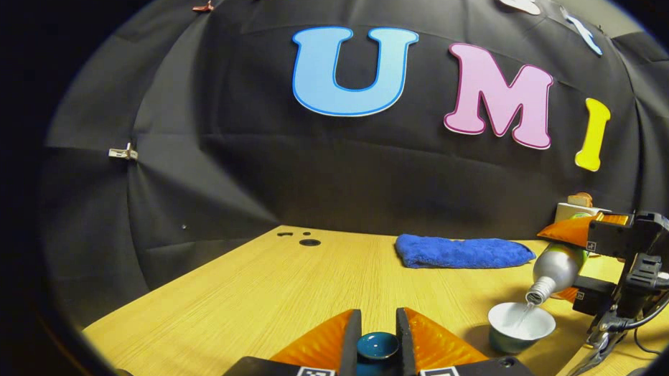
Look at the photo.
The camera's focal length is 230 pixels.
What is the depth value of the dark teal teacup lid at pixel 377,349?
8.8 cm
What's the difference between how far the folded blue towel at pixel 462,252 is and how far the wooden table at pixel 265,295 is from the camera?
14.5 cm
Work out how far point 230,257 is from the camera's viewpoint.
42.9 cm
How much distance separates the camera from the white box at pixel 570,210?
44.2 cm
